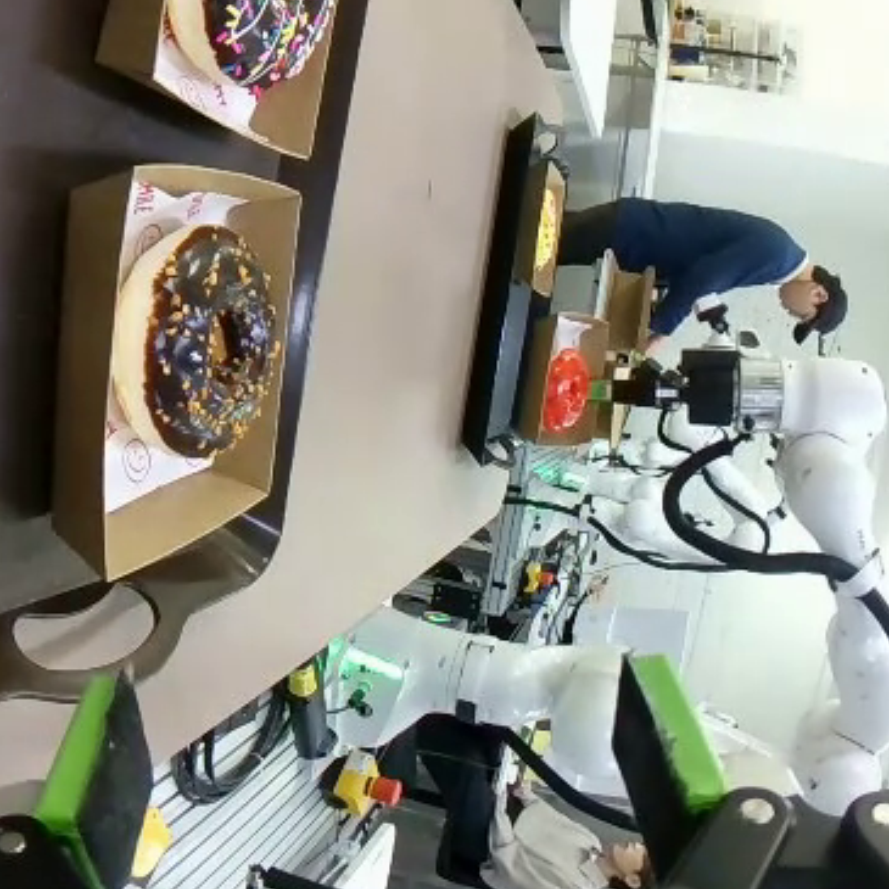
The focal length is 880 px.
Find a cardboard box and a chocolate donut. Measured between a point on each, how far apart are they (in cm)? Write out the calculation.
Cardboard box: at (176, 515), depth ≈ 35.6 cm
Chocolate donut: at (198, 344), depth ≈ 32.6 cm
Offset across the image ≈ 7.1 cm
Depth offset = 35.6 − 32.6 = 3.0 cm
Straight-line distance = √(offset across the image² + depth offset²) = √(7.1² + 3.0²) = 7.7 cm
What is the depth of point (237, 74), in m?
0.325
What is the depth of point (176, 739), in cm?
43.3
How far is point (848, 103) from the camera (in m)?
4.255
